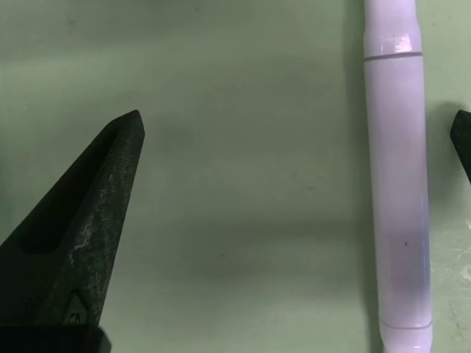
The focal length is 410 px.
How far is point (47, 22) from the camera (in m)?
0.133
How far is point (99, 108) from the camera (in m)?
0.136
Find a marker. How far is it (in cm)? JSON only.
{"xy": [393, 130], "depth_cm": 11.3}
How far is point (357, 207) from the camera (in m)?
0.128
